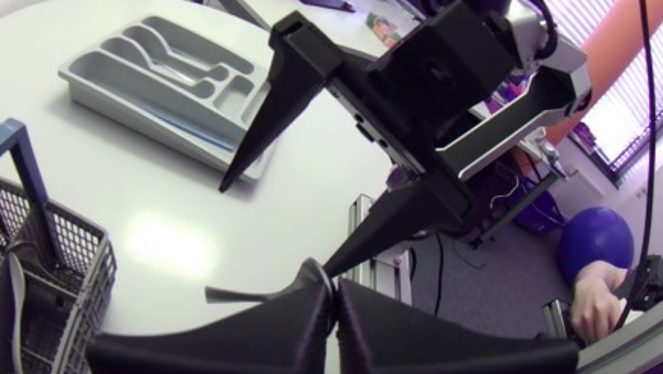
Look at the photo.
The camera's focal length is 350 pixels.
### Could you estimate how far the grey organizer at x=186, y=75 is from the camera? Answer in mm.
582 millimetres

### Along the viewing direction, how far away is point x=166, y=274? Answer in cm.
34.8 centimetres

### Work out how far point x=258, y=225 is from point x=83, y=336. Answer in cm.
27.8 centimetres

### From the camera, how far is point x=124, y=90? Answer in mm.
477 millimetres

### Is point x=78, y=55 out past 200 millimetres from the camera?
Yes

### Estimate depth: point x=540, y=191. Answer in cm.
170.7 centimetres

